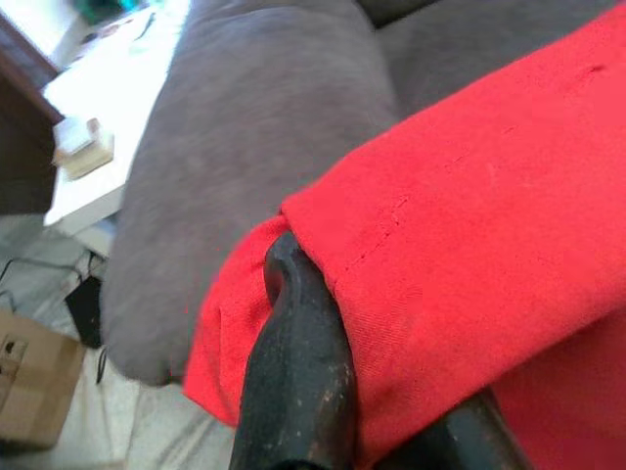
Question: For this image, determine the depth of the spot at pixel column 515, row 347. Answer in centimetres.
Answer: Relative to the camera, the spot at pixel column 515, row 347 sits at a depth of 5.2 cm.

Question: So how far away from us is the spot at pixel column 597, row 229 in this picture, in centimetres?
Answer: From where the picture was taken, the spot at pixel column 597, row 229 is about 5.4 cm away.

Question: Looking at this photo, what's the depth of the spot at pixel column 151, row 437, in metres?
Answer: The spot at pixel column 151, row 437 has a depth from the camera of 0.788 m.

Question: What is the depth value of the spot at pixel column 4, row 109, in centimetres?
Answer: Seen from the camera, the spot at pixel column 4, row 109 lies at a depth of 94.8 cm.

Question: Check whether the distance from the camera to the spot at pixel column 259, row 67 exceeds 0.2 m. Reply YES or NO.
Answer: YES.

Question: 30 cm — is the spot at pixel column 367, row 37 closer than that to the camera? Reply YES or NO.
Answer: NO.

